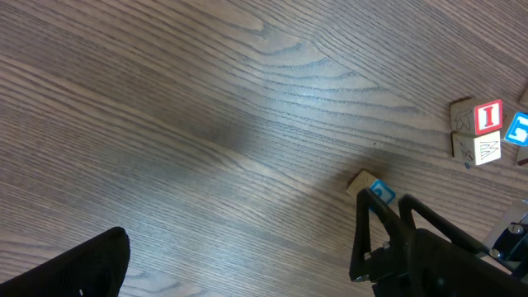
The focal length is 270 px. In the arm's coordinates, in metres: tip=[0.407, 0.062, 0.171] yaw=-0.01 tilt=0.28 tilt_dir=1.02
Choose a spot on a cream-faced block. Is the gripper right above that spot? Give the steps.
Cream-faced block: pixel (475, 148)
Going straight down, the gripper lands at: (238, 144)
Offset right in the picture ≈ 0.242 m
Offset up in the picture ≈ -0.003 m
Picture right, in the arm's axes = (cos(yaw), sin(yaw)) = (cos(-0.01), sin(-0.01)) = (1.000, -0.010)
Picture up, in the arm's axes = (-sin(yaw), cos(yaw)) = (0.010, 1.000)
Move = offset right × picture right + offset up × picture up = 0.242 × (1.000, -0.010) + (-0.003) × (0.010, 1.000) = (0.242, -0.005) m
New position = tip + move = (0.407, 0.062) + (0.242, -0.005) = (0.649, 0.057) m
Distance to move = √(0.242² + (-0.005)²) = 0.242 m
Lined up (within 0.02 m)? 0.242 ≥ 0.02, so no
